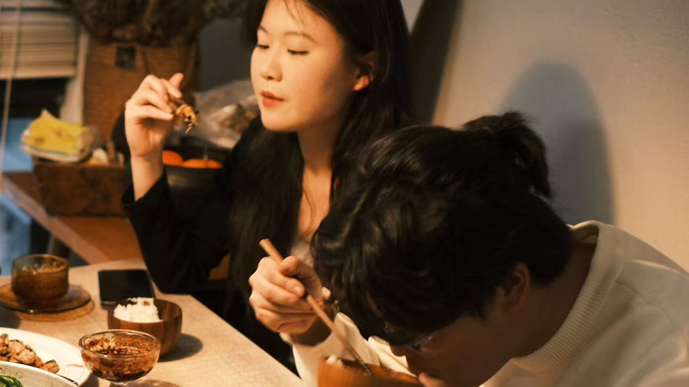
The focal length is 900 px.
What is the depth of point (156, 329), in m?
1.932
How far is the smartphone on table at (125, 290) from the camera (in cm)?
228.1
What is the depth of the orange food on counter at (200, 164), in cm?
297.3
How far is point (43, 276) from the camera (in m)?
2.098
